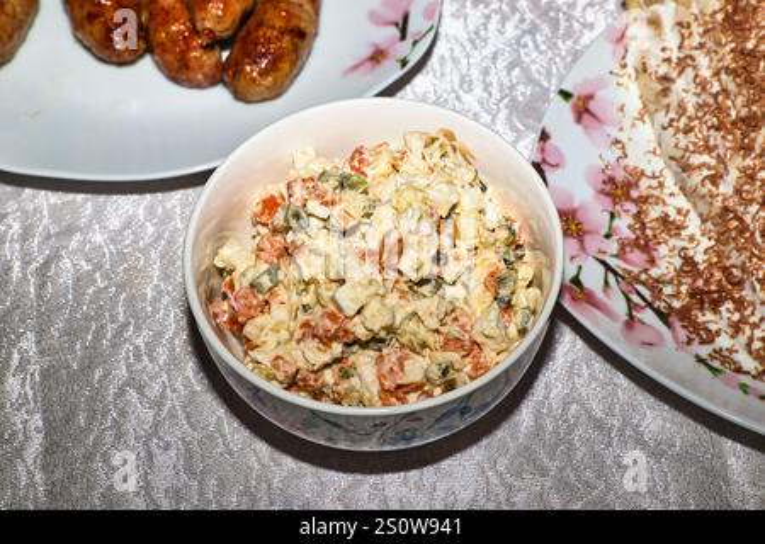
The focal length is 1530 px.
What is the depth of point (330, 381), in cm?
58.7
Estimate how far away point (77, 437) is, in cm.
66.4
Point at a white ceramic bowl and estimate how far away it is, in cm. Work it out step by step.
Location: (344, 140)
Endpoints: (310, 109), (425, 442)
Apparent span = sqrt((425 - 310)**2 + (442 - 109)**2) = 352 px
True span ~ 14.0 cm
Distance = focal length * true span / apparent span = 1530 * 14.0 / 352 = 60.9 cm
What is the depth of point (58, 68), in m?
0.729
